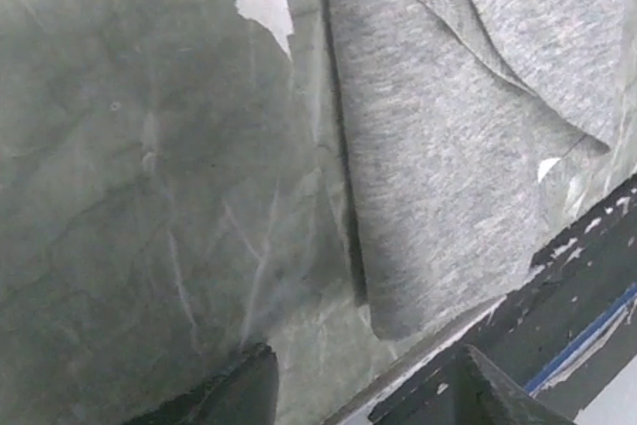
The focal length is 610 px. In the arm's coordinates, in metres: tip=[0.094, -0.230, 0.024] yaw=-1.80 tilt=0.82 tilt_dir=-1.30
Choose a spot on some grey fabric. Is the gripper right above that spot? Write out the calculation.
Grey fabric: pixel (477, 26)
Where the gripper would land: (318, 323)
Offset right in the image ≈ 0.046 m
Offset up in the image ≈ 0.070 m
Image right, in the arm's axes = (cos(yaw), sin(yaw)) = (cos(-1.80), sin(-1.80)) = (-0.227, -0.974)
Image up, in the arm's axes = (-sin(yaw), cos(yaw)) = (0.974, -0.227)
Move = offset right * image right + offset up * image up = 0.046 * (-0.227, -0.974) + 0.070 * (0.974, -0.227) = (0.058, -0.061) m
Target = tip + move = (0.094, -0.230) + (0.058, -0.061) = (0.152, -0.291) m
Distance to move = sqrt(0.058^2 + (-0.061)^2) = 0.084 m
Lined up (within 0.02 m)? 0.084 >= 0.02, so no
